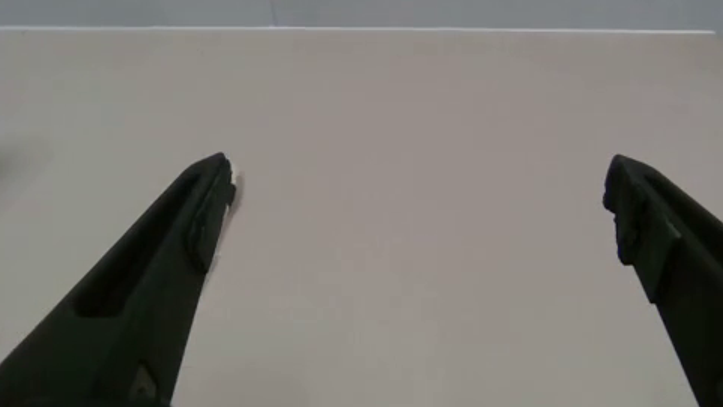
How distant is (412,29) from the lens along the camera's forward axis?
0.651 metres

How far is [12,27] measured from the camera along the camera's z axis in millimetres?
703

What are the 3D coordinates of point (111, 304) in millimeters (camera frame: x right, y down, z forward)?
(-43, 17, 87)

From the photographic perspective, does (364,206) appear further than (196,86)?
No

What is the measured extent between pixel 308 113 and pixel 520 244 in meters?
0.254

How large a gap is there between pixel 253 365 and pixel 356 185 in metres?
0.173

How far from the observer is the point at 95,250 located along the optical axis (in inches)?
15.67

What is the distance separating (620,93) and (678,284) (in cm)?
48.7

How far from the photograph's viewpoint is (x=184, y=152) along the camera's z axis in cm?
47.6

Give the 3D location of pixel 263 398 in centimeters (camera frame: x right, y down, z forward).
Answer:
(-5.9, 12.0, 30.8)

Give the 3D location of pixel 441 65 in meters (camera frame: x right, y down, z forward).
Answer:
(0.093, -0.161, 0.560)

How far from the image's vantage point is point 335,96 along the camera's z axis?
0.527 m

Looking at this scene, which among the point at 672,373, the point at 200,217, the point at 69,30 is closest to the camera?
the point at 200,217

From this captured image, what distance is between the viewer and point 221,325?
0.344m

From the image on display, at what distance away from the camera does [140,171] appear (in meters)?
0.459

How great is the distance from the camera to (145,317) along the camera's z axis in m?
0.083

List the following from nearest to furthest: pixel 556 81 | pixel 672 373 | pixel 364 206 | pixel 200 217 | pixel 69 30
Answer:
pixel 200 217 → pixel 672 373 → pixel 364 206 → pixel 556 81 → pixel 69 30

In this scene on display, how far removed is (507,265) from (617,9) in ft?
1.682

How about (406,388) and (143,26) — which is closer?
(406,388)

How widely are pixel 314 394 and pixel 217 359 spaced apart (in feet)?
0.229

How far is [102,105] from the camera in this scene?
54.3cm

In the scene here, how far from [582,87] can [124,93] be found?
0.510 m

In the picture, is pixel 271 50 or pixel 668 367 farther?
pixel 271 50
